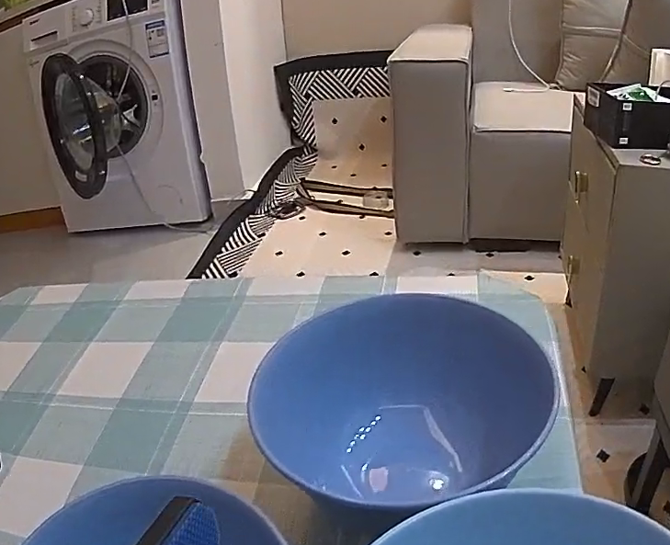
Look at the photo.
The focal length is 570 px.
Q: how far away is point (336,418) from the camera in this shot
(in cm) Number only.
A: 34.8
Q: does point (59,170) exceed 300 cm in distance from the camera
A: no
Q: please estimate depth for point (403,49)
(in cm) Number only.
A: 139.1
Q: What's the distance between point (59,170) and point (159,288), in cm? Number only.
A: 151.9
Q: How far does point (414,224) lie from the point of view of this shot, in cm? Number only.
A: 147.2
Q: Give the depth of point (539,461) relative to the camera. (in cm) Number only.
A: 33.3
